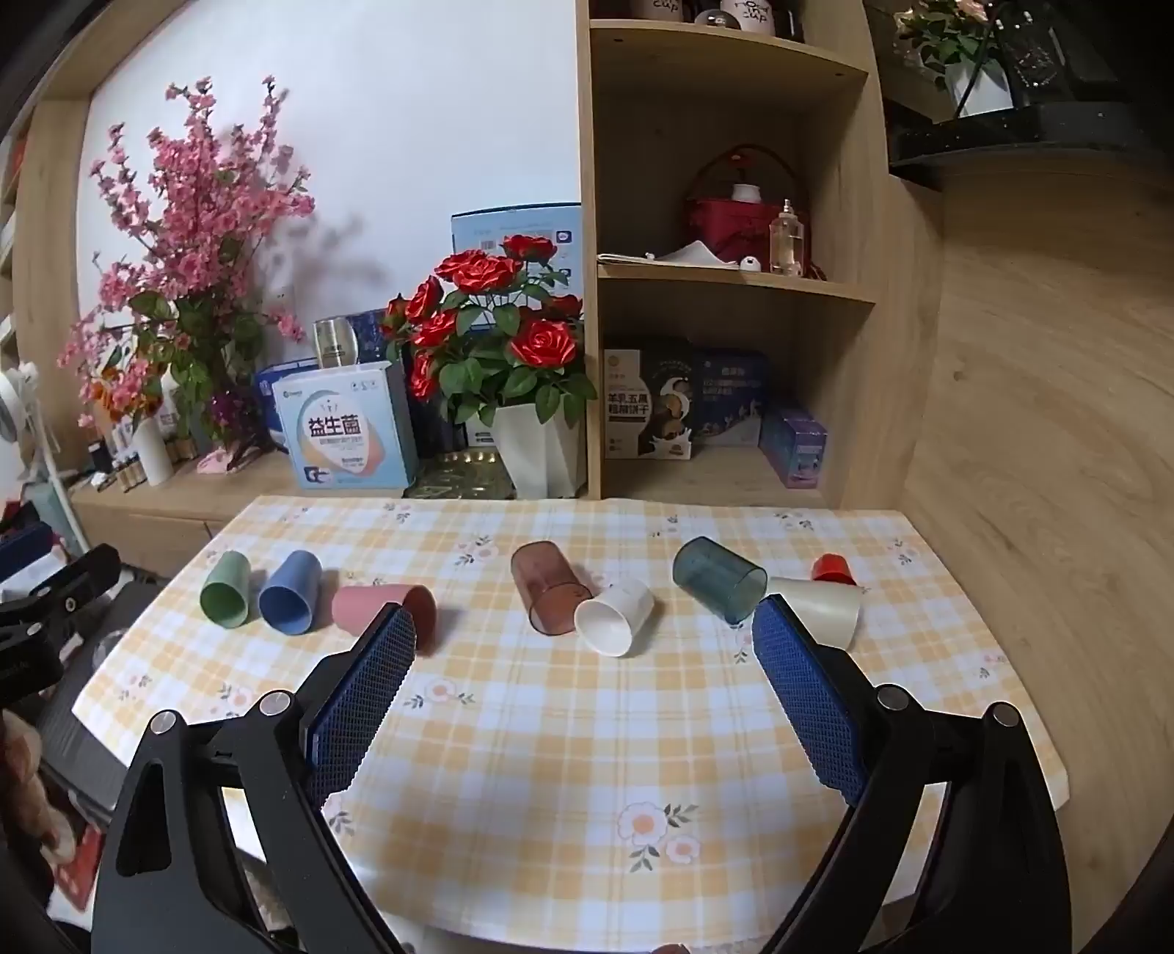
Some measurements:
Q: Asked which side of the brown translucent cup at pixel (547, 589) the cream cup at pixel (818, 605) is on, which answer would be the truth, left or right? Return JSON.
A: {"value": "right"}
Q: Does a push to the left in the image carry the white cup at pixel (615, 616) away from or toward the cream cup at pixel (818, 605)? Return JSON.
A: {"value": "away from"}
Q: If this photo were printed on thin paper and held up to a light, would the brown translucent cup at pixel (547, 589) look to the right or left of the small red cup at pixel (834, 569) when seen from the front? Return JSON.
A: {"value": "left"}
